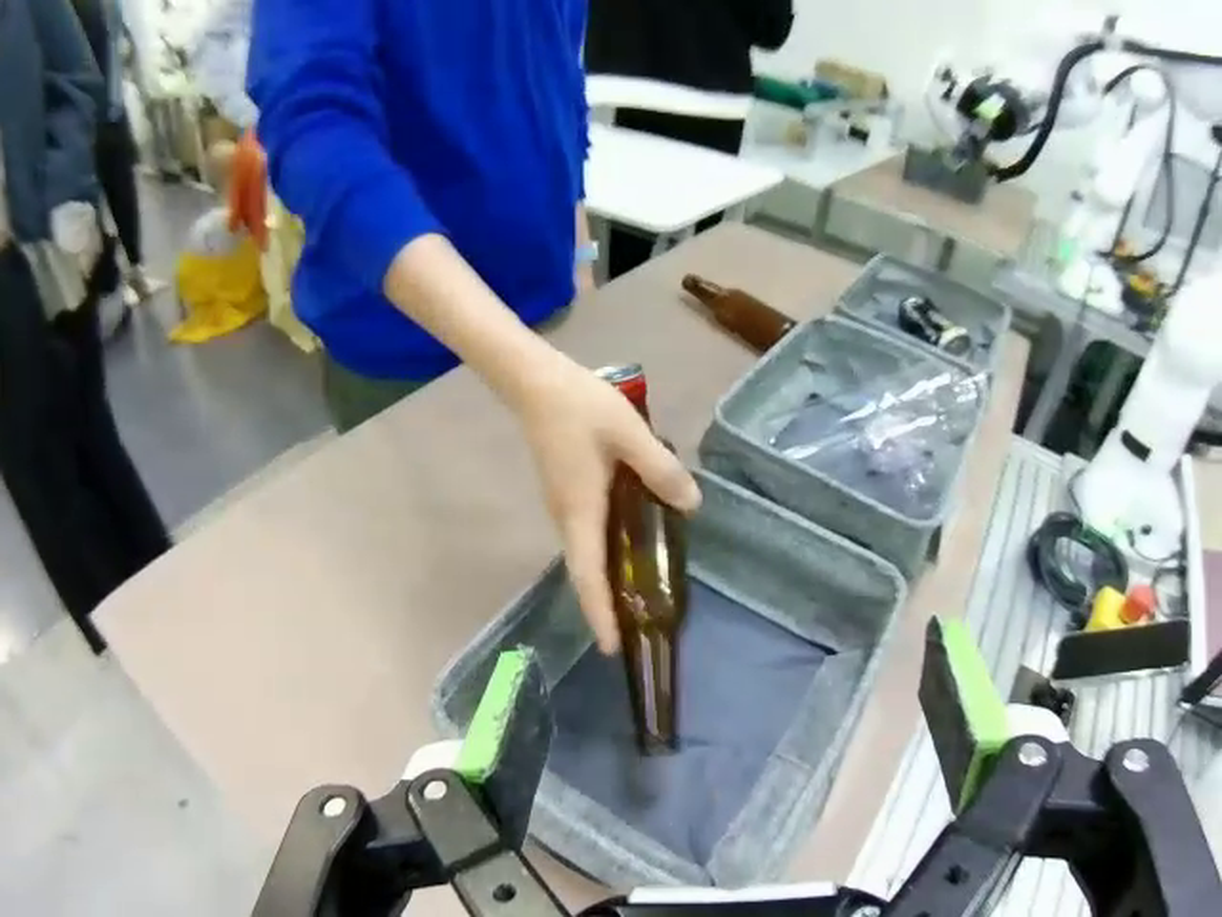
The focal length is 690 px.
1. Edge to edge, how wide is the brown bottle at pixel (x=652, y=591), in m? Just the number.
0.039
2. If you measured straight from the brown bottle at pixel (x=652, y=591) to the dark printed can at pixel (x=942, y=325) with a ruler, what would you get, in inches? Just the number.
29.6
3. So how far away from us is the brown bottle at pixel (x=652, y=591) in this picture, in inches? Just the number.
14.9
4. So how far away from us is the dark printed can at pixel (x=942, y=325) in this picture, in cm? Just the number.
90.8
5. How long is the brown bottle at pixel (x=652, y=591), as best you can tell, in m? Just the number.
0.153
